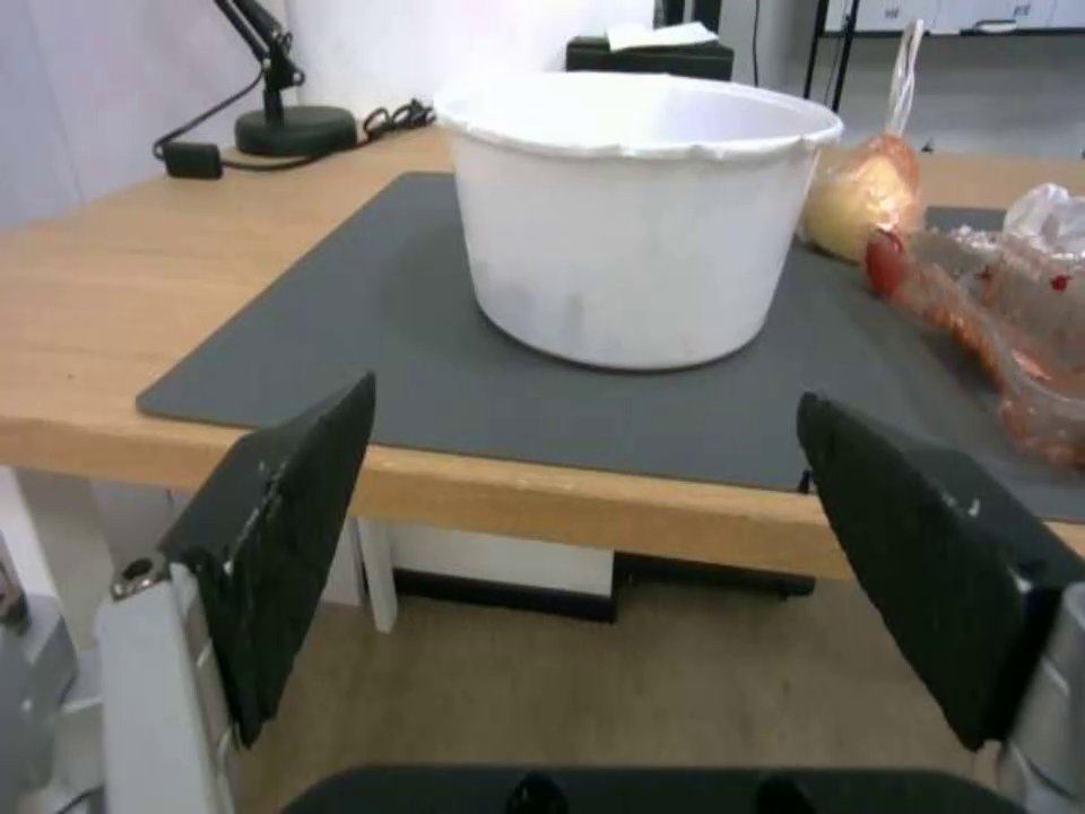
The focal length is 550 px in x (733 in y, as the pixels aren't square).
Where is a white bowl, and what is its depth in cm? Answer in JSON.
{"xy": [631, 201], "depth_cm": 25.2}
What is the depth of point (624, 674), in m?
1.102
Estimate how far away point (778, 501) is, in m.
0.230
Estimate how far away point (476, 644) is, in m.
1.157
